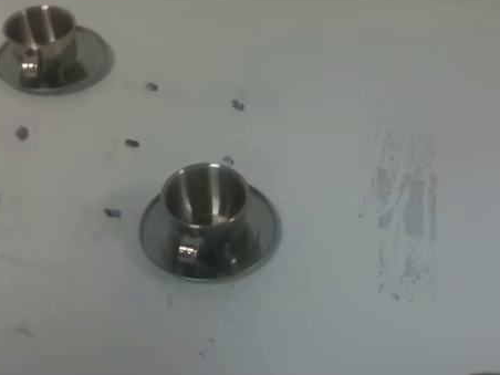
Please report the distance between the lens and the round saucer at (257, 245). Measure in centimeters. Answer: ~45.4 cm
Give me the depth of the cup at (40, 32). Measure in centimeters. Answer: ~57.5 cm
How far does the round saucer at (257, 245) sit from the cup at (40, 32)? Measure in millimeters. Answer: ~290 mm
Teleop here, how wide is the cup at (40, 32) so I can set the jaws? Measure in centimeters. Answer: ~5.1 cm
